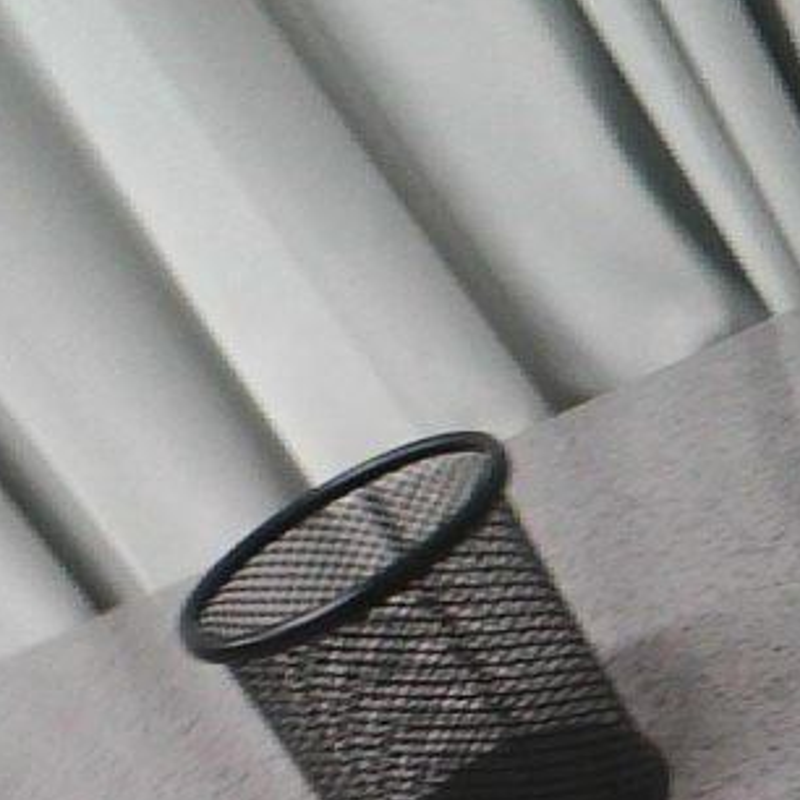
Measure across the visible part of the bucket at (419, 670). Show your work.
True size ~ 7.3 cm
Opposite edges: (301, 771), (580, 628)
Apparent size = sqrt((580 - 301)**2 + (771 - 628)**2) = 314 px
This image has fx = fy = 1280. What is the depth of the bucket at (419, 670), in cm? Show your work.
Distance from the camera = focal length * true size / apparent size = 1280 * 7.3 / 314 = 29.8 cm
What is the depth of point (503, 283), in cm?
64.3
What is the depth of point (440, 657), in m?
0.273
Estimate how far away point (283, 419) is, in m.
0.659
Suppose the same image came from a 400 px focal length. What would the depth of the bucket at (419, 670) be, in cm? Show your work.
Distance from the camera = focal length * true size / apparent size = 400 * 7.3 / 314 = 9.3 cm
